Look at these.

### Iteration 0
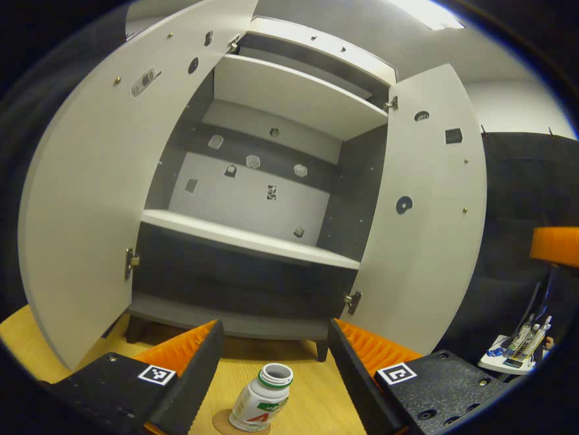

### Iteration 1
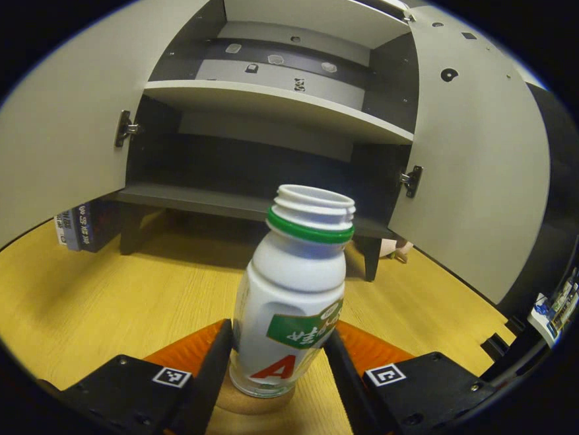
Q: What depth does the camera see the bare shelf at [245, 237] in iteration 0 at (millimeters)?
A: The bare shelf at [245, 237] in iteration 0 lies at roughly 386 millimeters from the camera.
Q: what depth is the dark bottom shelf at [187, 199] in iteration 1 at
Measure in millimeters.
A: Seen from the camera, the dark bottom shelf at [187, 199] in iteration 1 lies at a depth of 266 millimeters.
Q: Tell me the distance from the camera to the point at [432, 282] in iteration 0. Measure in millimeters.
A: The point at [432, 282] in iteration 0 appears at a camera distance of 293 millimeters.
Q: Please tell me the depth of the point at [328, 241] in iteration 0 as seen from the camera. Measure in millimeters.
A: The point at [328, 241] in iteration 0 lies at roughly 650 millimeters from the camera.
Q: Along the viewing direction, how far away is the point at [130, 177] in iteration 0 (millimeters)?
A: In camera coordinates, the point at [130, 177] in iteration 0 has a depth of 217 millimeters.
